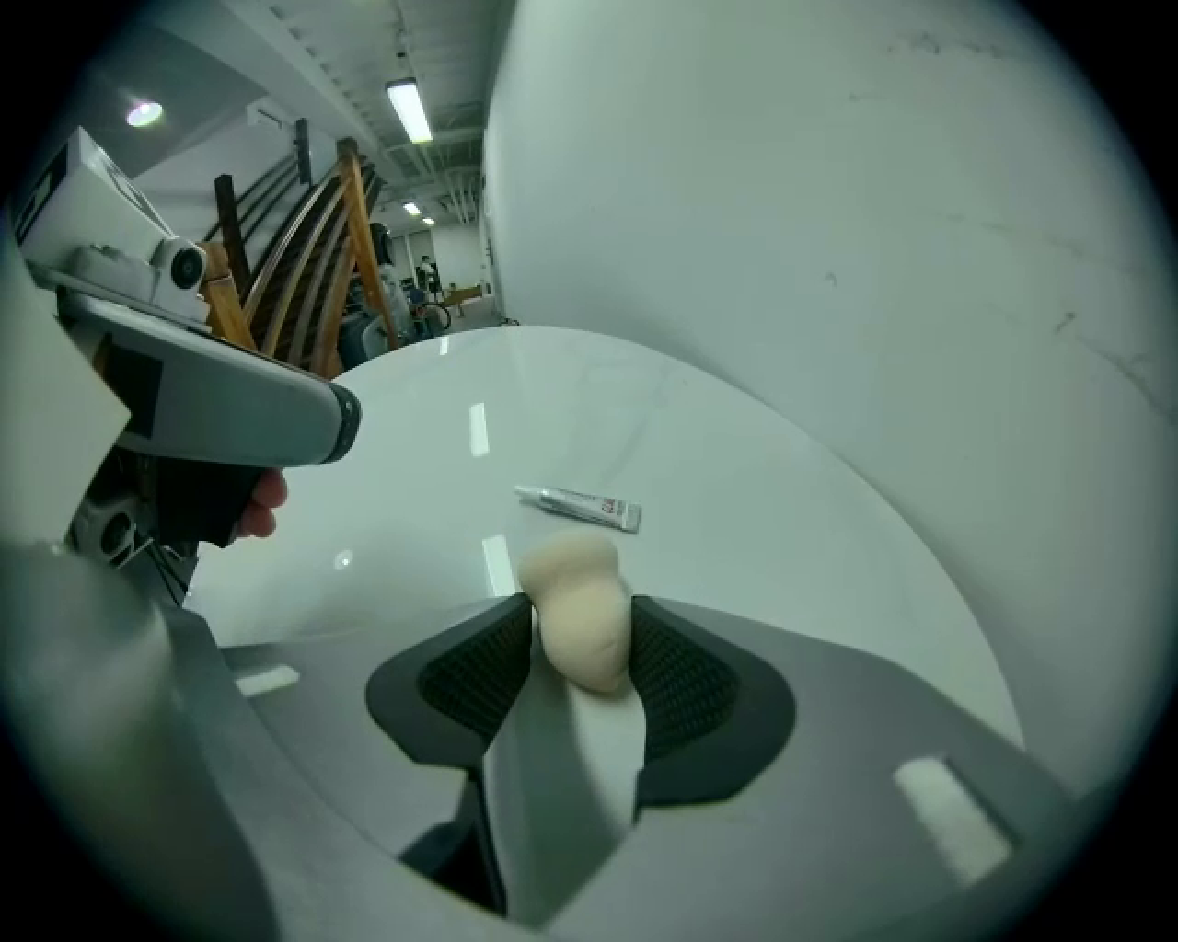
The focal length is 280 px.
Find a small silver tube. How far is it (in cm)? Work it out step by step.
Location: (578, 505)
Edges: (515, 488), (638, 520)
Size in the image = √((638 - 515)² + (520 - 488)²) = 127 px
True size ≈ 7.3 cm
Depth = focal length · true size / size in the image = 280 · 7.3 / 127 = 16.1 cm
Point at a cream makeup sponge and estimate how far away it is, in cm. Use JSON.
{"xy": [575, 609], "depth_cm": 9.8}
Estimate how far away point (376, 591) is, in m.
0.120
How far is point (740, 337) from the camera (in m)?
0.247
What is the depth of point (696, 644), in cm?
6.6
